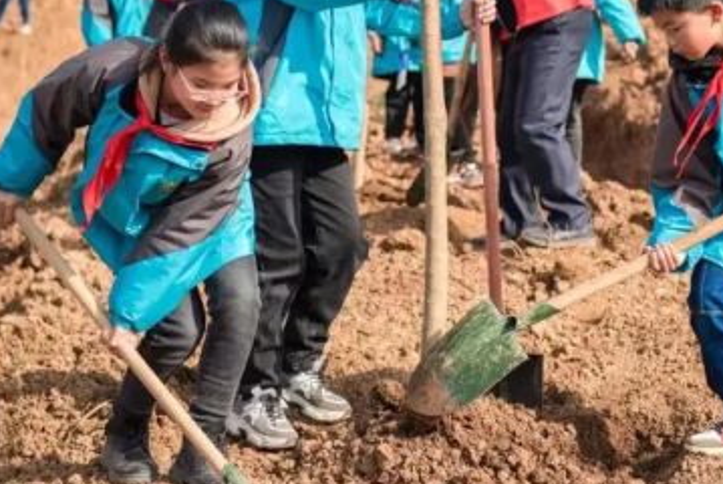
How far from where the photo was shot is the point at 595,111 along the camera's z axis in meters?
10.7

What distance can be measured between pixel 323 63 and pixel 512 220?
225 centimetres

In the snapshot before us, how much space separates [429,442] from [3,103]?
11.6m

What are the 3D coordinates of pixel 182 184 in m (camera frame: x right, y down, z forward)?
(-0.50, -0.16, 3.45)

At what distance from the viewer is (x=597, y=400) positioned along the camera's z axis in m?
4.36

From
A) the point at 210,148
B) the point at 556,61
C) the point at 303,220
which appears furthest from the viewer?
the point at 556,61

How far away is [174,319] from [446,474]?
972 mm

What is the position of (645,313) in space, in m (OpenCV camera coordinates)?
(1.20, 0.30, 5.17)

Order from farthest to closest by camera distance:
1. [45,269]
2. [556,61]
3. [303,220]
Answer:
[45,269] → [556,61] → [303,220]

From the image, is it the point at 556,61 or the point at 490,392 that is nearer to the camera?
the point at 490,392

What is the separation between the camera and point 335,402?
427cm

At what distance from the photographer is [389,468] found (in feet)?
12.7

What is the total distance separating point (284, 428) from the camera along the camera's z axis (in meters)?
4.07

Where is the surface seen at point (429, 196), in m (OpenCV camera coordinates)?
(0.22, -0.14, 3.92)

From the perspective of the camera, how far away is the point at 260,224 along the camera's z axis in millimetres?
3926

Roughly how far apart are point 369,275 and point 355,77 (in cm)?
193

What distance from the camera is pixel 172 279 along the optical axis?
348 centimetres

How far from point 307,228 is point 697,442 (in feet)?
4.60

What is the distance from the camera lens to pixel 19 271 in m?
6.77

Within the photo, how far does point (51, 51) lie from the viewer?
18.8 m

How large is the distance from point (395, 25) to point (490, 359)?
1.15 meters

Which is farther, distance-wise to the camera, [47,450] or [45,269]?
[45,269]
